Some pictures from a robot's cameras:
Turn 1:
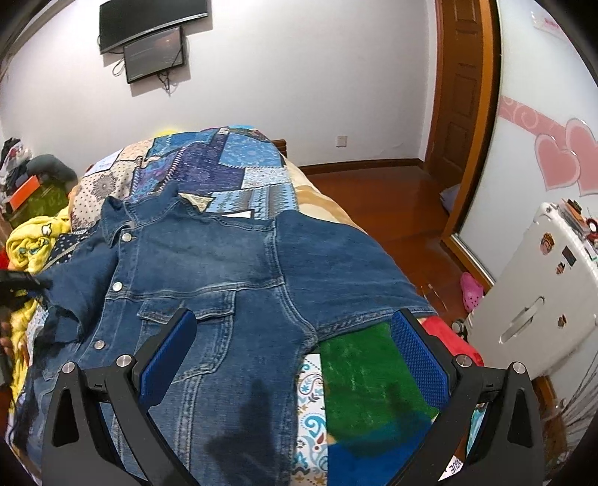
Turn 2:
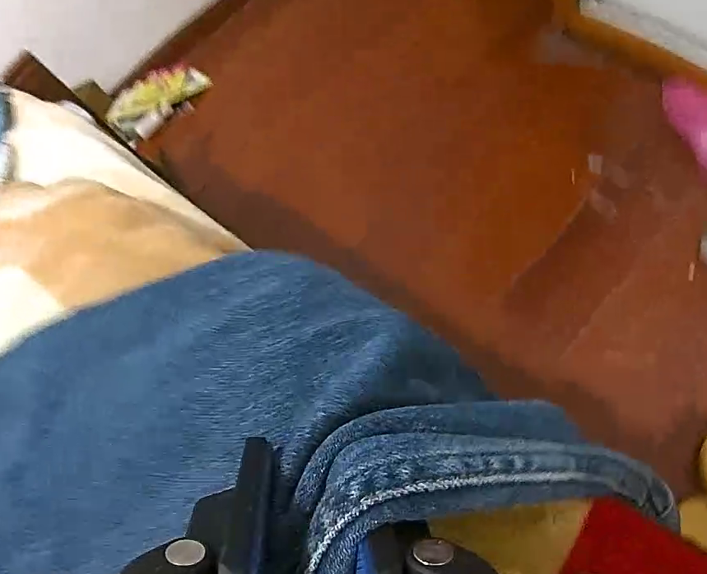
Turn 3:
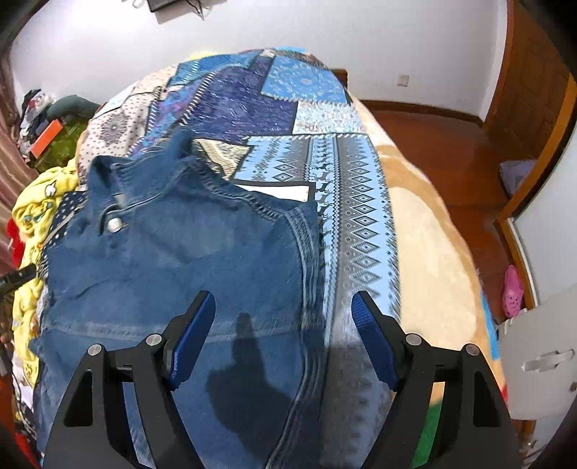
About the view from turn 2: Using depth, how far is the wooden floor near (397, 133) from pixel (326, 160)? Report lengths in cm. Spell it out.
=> fifteen centimetres
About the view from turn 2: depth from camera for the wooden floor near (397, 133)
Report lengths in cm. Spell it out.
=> ninety-two centimetres
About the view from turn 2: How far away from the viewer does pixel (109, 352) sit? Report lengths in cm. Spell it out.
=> seventeen centimetres
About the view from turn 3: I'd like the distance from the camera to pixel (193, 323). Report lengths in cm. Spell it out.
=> eight centimetres
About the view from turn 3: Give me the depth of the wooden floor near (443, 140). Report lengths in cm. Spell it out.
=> one hundred six centimetres
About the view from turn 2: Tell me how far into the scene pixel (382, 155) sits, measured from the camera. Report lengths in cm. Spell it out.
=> ninety-one centimetres
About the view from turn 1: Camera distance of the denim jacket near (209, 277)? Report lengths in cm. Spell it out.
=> twenty-eight centimetres
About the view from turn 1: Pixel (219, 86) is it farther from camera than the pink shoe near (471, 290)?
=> yes
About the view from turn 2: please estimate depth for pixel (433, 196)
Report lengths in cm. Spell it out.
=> eighty-three centimetres
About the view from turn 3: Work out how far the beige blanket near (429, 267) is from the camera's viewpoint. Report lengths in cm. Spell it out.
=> sixteen centimetres
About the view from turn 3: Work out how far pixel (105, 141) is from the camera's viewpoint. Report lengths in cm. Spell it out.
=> forty centimetres
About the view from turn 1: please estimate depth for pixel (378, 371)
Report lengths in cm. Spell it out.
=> nineteen centimetres
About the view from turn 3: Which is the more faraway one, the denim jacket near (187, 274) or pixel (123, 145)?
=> pixel (123, 145)
